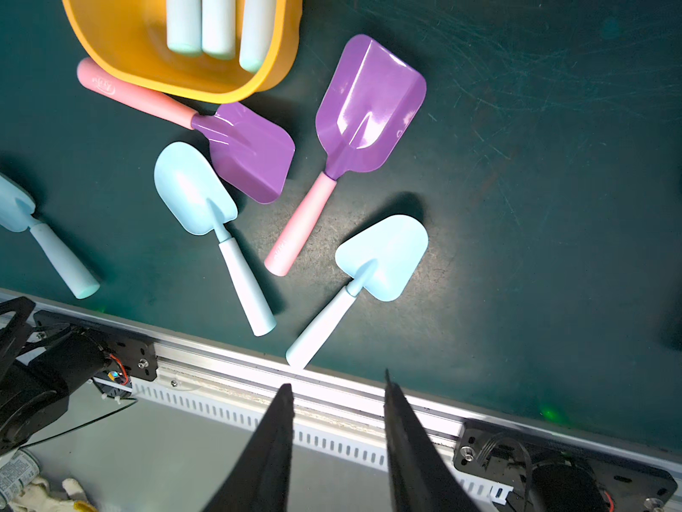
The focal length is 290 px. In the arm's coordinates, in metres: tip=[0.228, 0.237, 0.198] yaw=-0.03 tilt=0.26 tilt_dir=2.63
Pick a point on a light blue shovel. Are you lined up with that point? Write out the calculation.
Light blue shovel: pixel (379, 257)
Spot straight below the gripper: (379, 235)
Error right in the image ≈ 0.002 m
Error up in the image ≈ -0.022 m
Image right, in the arm's axes = (cos(yaw), sin(yaw)) = (cos(-0.03), sin(-0.03)) = (1.000, -0.030)
Image up, in the arm's axes = (-sin(yaw), cos(yaw)) = (0.030, 1.000)
Move = error right × image right + error up × image up = 0.002 × (1.000, -0.030) + (-0.022) × (0.030, 1.000) = (0.001, -0.022) m
New position = tip + move = (0.228, 0.237) + (0.001, -0.022) = (0.229, 0.215) m
Distance to move = √(0.001² + (-0.022)²) = 0.022 m
Lined up (within 0.02 m)? 0.022 ≥ 0.02, so no
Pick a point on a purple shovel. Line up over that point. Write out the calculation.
Purple shovel: pixel (251, 144)
Spot straight below the gripper: (379, 235)
Error right in the image ≈ -0.118 m
Error up in the image ≈ 0.069 m
Image right, in the arm's axes = (cos(yaw), sin(yaw)) = (cos(-0.03), sin(-0.03)) = (1.000, -0.030)
Image up, in the arm's axes = (-sin(yaw), cos(yaw)) = (0.030, 1.000)
Move = error right × image right + error up × image up = -0.118 × (1.000, -0.030) + 0.069 × (0.030, 1.000) = (-0.116, 0.073) m
New position = tip + move = (0.228, 0.237) + (-0.116, 0.073) = (0.112, 0.310) m
Distance to move = √((-0.116)² + 0.073²) = 0.137 m
Lined up already (within 0.02 m)? 0.137 ≥ 0.02, so no
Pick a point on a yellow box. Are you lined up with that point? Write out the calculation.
Yellow box: pixel (117, 27)
Spot straight below the gripper: (379, 235)
Error right in the image ≈ -0.206 m
Error up in the image ≈ 0.149 m
Image right, in the arm's axes = (cos(yaw), sin(yaw)) = (cos(-0.03), sin(-0.03)) = (1.000, -0.030)
Image up, in the arm's axes = (-sin(yaw), cos(yaw)) = (0.030, 1.000)
Move = error right × image right + error up × image up = -0.206 × (1.000, -0.030) + 0.149 × (0.030, 1.000) = (-0.202, 0.155) m
New position = tip + move = (0.228, 0.237) + (-0.202, 0.155) = (0.026, 0.392) m
Distance to move = √((-0.202)² + 0.155²) = 0.255 m
Lined up (within 0.02 m)? 0.255 ≥ 0.02, so no
